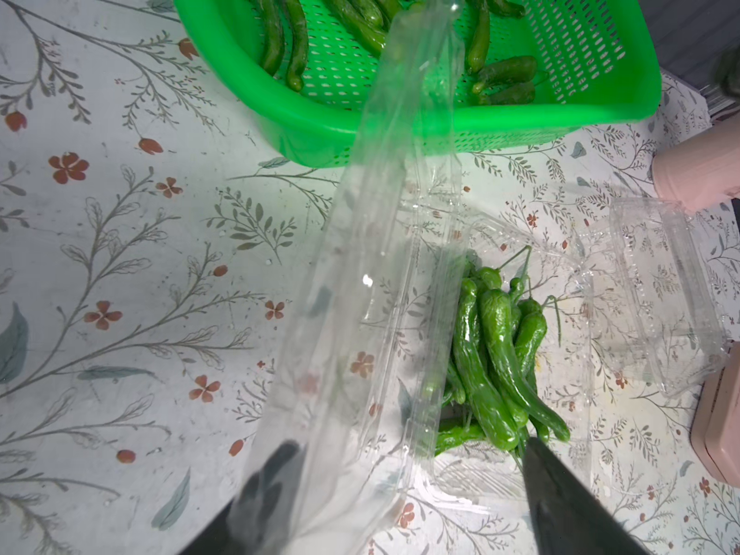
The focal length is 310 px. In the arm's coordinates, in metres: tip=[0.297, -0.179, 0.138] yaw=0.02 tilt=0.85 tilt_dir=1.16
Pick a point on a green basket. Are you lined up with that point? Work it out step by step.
Green basket: pixel (588, 39)
Spot straight below the gripper: (329, 411)
Gap right in the picture ≈ 0.223 m
Gap up in the picture ≈ 0.325 m
Picture right, in the arm's axes = (cos(yaw), sin(yaw)) = (cos(0.02), sin(0.02)) = (1.000, 0.020)
Picture up, in the arm's axes = (-sin(yaw), cos(yaw)) = (-0.020, 1.000)
Move = gap right × picture right + gap up × picture up = 0.223 × (1.000, 0.020) + 0.325 × (-0.020, 1.000) = (0.216, 0.329) m
Target = tip + move = (0.297, -0.179) + (0.216, 0.329) = (0.513, 0.150) m
Distance to move = √(0.216² + 0.329²) = 0.394 m
Lined up (within 0.02 m)? 0.394 ≥ 0.02, so no
